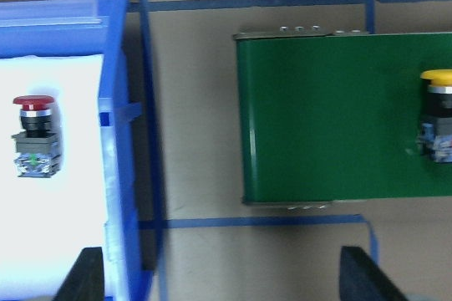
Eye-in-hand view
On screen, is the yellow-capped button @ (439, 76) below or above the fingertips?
Above.
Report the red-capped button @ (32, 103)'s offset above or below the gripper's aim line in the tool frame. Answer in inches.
Up by 1.8 in.
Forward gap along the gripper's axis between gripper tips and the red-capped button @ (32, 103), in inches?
Roughly 8.1 in.
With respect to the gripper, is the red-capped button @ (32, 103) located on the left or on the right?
Left.
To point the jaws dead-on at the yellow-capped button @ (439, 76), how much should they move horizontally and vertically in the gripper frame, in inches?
Right by 7.9 in and up by 2.8 in.
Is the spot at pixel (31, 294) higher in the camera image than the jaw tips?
No.
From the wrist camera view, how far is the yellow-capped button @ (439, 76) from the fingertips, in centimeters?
Roughly 28.6 cm.
